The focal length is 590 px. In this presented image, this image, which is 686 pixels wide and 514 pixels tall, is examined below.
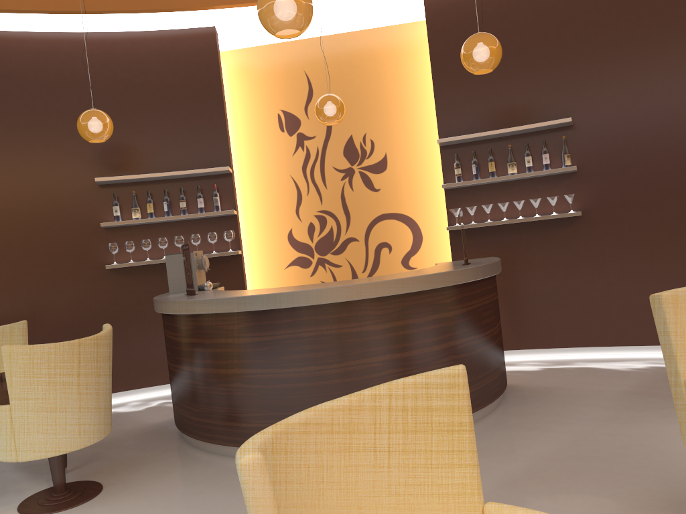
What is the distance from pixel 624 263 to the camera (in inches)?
219

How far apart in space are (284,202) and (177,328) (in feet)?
9.96

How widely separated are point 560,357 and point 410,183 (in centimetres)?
250

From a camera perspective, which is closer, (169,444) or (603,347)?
(169,444)

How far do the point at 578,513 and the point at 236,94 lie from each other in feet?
19.2

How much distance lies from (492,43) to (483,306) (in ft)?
6.18

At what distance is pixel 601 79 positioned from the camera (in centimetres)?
553

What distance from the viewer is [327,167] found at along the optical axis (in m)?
6.98

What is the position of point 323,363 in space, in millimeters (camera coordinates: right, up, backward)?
(-125, -678, -3771)

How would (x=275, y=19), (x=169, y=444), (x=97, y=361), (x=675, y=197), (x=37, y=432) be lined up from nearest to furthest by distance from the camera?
(x=275, y=19) → (x=37, y=432) → (x=97, y=361) → (x=169, y=444) → (x=675, y=197)

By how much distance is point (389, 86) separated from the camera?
6.87 metres

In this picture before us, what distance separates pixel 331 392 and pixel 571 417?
5.52ft

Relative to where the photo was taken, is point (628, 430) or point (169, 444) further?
point (169, 444)

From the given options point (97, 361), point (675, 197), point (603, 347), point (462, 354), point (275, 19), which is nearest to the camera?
point (275, 19)

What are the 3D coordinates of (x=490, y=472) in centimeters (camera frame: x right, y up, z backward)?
(82, -120, -332)

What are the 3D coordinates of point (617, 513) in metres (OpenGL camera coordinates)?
(1.25, -1.17, -2.70)

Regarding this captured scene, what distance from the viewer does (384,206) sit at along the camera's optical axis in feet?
22.7

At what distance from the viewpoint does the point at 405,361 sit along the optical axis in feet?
12.6

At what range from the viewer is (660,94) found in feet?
17.5

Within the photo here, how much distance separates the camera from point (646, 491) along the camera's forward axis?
113 inches

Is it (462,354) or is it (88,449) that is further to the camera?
(88,449)

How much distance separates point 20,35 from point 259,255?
3.32 m

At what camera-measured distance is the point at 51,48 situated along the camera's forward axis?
595 cm
